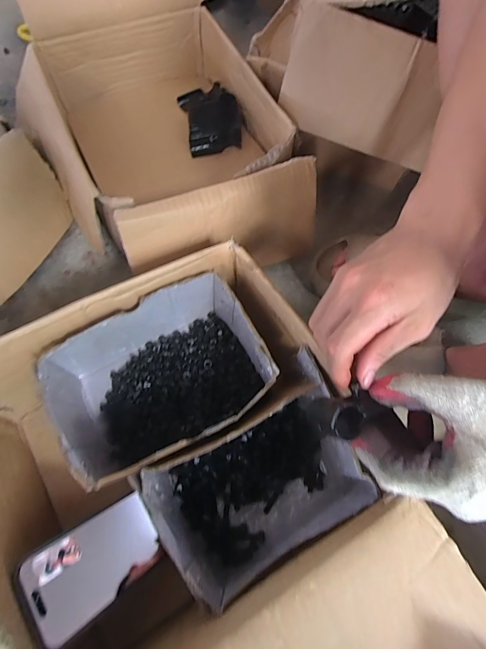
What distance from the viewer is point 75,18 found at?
0.506 metres

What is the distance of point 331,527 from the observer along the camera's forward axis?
28.4cm

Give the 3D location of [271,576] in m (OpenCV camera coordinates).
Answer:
(0.022, 0.196, 0.268)

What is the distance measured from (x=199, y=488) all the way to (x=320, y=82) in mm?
539

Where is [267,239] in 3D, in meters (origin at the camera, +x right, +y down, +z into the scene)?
(0.034, -0.118, 0.478)

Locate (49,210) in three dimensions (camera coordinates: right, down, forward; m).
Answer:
(-0.278, -0.163, 0.494)

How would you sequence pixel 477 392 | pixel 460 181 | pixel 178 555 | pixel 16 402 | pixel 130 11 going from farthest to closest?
pixel 130 11 > pixel 16 402 > pixel 178 555 > pixel 460 181 > pixel 477 392

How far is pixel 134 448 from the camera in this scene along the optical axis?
0.373 meters

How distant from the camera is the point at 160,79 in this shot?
617 millimetres

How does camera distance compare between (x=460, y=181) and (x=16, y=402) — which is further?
(x=16, y=402)

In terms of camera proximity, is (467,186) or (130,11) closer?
(467,186)

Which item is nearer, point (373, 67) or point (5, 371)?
point (5, 371)

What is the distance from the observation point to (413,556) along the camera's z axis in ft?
0.858

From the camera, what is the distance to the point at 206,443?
31.8 centimetres

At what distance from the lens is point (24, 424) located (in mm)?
406

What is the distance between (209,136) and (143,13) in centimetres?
21.9

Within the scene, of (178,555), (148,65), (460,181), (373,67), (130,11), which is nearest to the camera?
(460,181)

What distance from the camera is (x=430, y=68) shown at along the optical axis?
0.439 meters

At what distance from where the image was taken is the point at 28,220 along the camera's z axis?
47.4 cm

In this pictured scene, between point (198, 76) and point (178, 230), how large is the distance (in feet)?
1.346

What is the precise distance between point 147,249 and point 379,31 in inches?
15.65

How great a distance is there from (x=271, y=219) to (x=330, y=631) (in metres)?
0.416

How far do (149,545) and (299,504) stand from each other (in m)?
0.163
